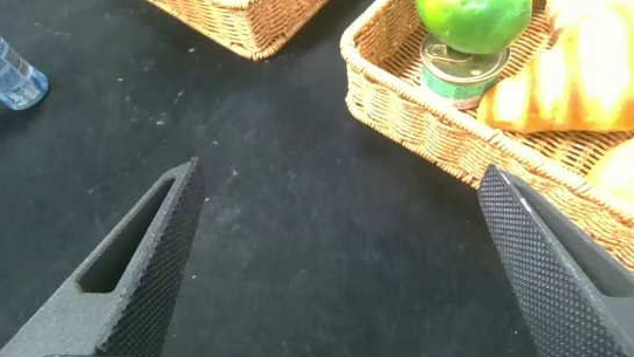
**Of pixel <176, 18> and pixel <301, 90>, which sits deeper in the scene?**
pixel <176, 18>

**Of pixel <600, 268> and pixel <125, 39>, which sits deeper in the scene?**
pixel <125, 39>

**Of pixel <105, 269> and pixel <398, 109>, which sits deeper in the scene?**
pixel <398, 109>

**Is pixel <495, 79> more distant from the camera than 70 cm? Answer yes or no.**
No.

